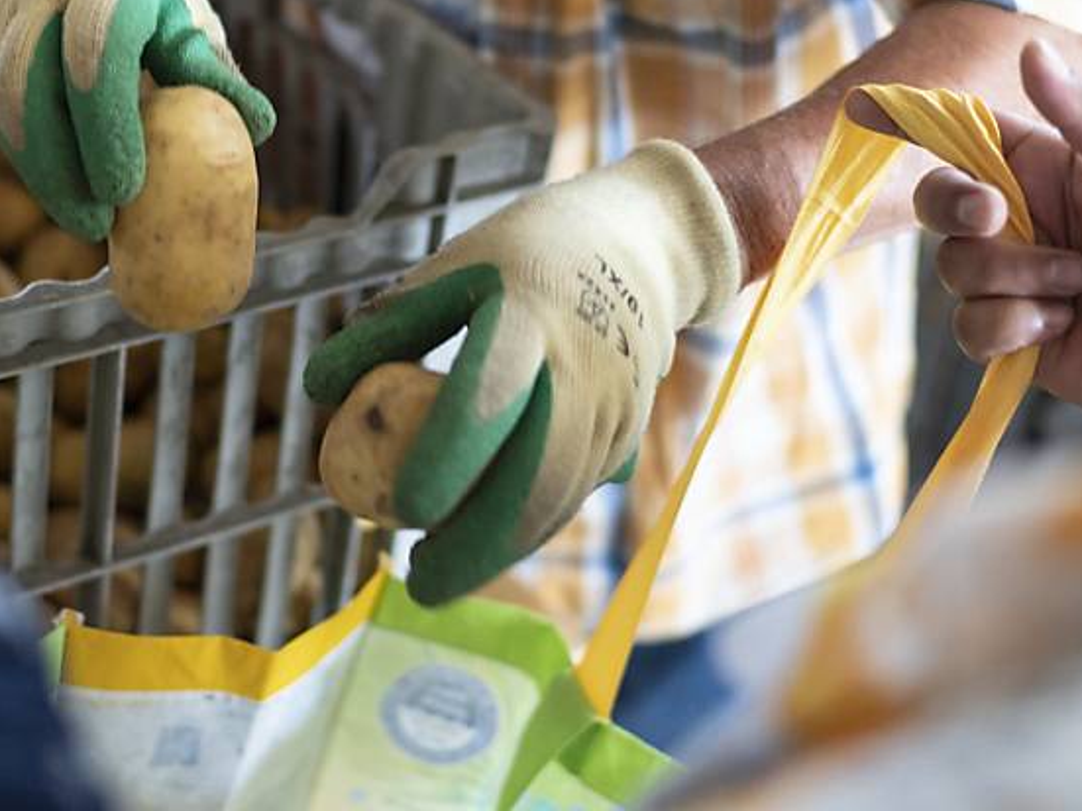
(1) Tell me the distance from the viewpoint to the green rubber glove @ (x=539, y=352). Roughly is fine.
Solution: 111 centimeters
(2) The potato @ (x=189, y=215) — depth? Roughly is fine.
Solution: 120 centimeters
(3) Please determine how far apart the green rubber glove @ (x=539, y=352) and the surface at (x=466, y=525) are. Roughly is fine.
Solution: 7 centimeters
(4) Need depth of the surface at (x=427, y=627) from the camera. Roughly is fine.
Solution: 133 centimeters
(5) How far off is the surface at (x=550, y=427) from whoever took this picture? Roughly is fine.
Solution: 111 centimeters
